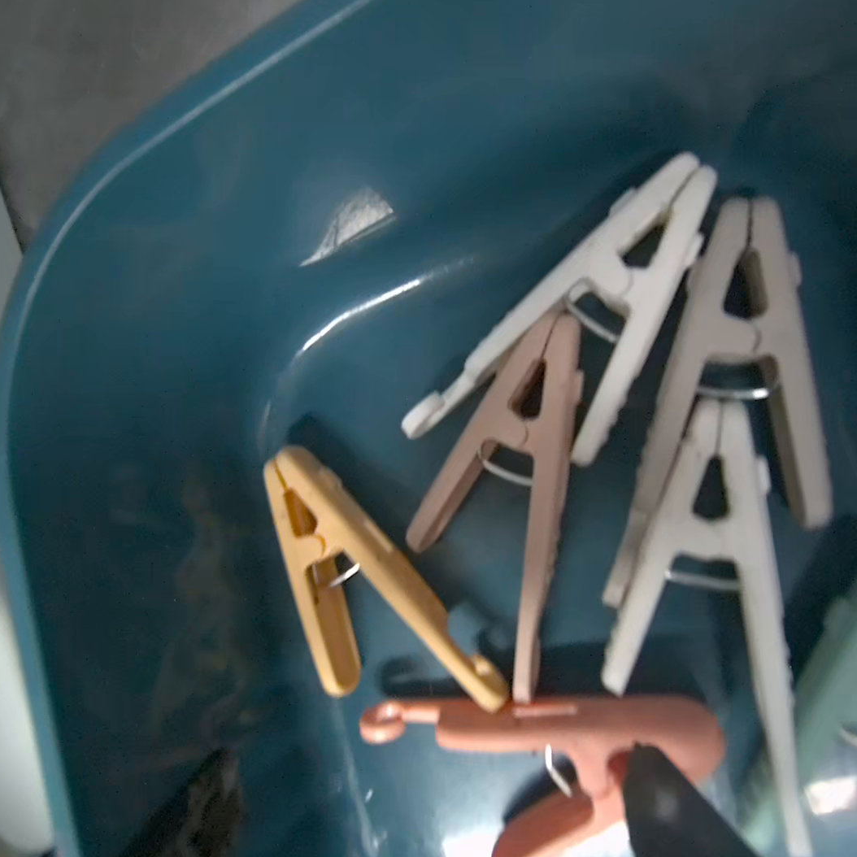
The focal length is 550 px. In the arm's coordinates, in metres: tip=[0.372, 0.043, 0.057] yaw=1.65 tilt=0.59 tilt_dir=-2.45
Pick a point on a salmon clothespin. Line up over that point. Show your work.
Salmon clothespin: pixel (569, 737)
Where the gripper would land: (476, 703)
Gap right in the image ≈ 0.021 m
Gap up in the image ≈ -0.004 m
Image right, in the arm's axes = (cos(yaw), sin(yaw)) = (cos(1.65), sin(1.65)) = (-0.079, 0.997)
Image up, in the arm's axes = (-sin(yaw), cos(yaw)) = (-0.997, -0.079)
Move = gap right × image right + gap up × image up = 0.021 × (-0.079, 0.997) + (-0.004) × (-0.997, -0.079) = (0.002, 0.021) m
Goal = tip + move = (0.372, 0.043) + (0.002, 0.021) = (0.374, 0.064) m
Length of the move = √(0.002² + 0.021²) = 0.021 m
Already lined up (within 0.02 m)? 0.021 ≥ 0.02, so no
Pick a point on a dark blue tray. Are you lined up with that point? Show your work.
Dark blue tray: pixel (137, 347)
Where the gripper would land: (476, 703)
Gap right in the image ≈ -0.063 m
Gap up in the image ≈ 0.074 m
Image right, in the arm's axes = (cos(yaw), sin(yaw)) = (cos(1.65), sin(1.65)) = (-0.079, 0.997)
Image up, in the arm's axes = (-sin(yaw), cos(yaw)) = (-0.997, -0.079)
Move = gap right × image right + gap up × image up = -0.063 × (-0.079, 0.997) + 0.074 × (-0.997, -0.079) = (-0.069, -0.069) m
Goal = tip + move = (0.372, 0.043) + (-0.069, -0.069) = (0.303, -0.026) m
Length of the move = √((-0.069)² + (-0.069)²) = 0.098 m
Lined up (within 0.02 m)? 0.098 ≥ 0.02, so no
